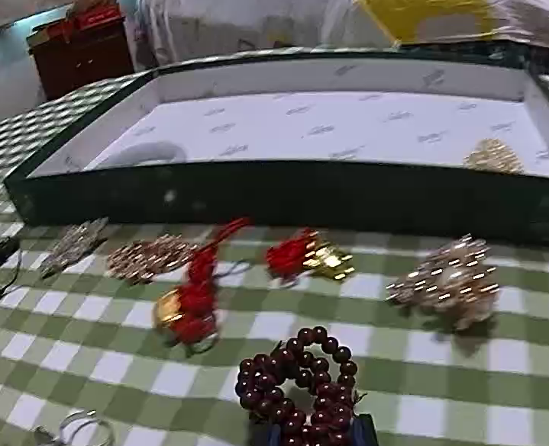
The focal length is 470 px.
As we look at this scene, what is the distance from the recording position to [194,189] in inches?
8.65

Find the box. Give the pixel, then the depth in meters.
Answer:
(312,195), 0.205 meters

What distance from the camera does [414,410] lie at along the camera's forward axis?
5.05 inches

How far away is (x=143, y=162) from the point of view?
1.019 feet

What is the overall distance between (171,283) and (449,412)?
0.126 meters

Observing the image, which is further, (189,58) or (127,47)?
(127,47)

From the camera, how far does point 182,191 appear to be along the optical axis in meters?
0.223

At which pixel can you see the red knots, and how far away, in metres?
(195,291), 0.177 metres

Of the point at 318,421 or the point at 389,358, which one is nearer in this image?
the point at 318,421

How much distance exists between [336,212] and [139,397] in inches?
4.48

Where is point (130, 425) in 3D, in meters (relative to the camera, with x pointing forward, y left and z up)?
(0.139, 0.049, -0.064)

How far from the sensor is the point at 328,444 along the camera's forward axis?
0.336ft

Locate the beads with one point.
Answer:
(305, 430)

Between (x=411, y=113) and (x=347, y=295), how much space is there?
19.3cm

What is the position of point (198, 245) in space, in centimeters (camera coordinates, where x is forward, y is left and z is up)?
(22.1, 3.6, -1.0)

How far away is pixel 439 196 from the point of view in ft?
0.611

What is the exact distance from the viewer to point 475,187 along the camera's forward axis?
17.8 cm

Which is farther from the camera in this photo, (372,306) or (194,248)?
(194,248)

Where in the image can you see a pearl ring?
(77, 444)

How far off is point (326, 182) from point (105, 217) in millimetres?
119

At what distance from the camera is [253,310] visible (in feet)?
0.579
